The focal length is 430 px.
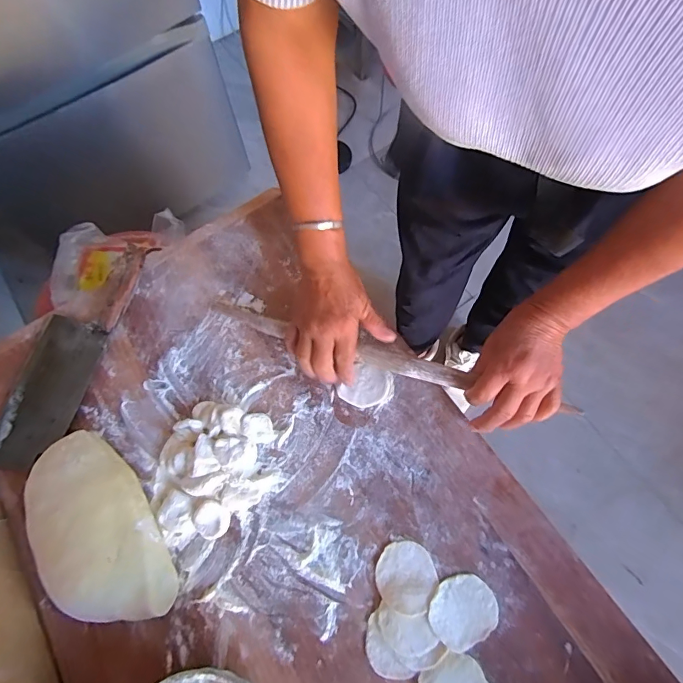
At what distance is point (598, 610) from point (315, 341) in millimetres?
382

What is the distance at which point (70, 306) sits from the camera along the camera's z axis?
576mm

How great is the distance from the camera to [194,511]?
46.8 centimetres

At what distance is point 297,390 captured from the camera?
1.702 feet

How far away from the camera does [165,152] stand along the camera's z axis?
1.209 meters

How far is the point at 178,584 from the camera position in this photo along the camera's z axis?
1.464ft

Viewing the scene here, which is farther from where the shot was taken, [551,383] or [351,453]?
[351,453]

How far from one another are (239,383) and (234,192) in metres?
0.992

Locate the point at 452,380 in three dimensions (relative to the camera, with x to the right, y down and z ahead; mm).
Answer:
(121, 42, 473)

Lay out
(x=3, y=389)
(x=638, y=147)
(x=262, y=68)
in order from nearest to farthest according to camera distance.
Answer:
1. (x=638, y=147)
2. (x=262, y=68)
3. (x=3, y=389)

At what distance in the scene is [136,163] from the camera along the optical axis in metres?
1.177

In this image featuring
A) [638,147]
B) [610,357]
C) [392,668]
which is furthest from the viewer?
[610,357]

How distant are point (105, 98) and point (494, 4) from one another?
113.2 cm

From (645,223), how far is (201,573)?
1.740ft

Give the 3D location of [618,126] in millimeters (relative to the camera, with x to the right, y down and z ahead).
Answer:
(147, -114, 230)

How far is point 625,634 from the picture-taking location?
413 millimetres

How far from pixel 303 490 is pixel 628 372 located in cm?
105.3

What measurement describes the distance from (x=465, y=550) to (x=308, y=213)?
0.382m

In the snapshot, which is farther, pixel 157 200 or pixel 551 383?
pixel 157 200

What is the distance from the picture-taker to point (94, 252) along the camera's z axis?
702 mm

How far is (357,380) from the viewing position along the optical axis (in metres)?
0.516

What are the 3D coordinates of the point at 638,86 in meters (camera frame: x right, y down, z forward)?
(0.143, -0.123, 0.210)

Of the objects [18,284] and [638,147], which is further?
[18,284]
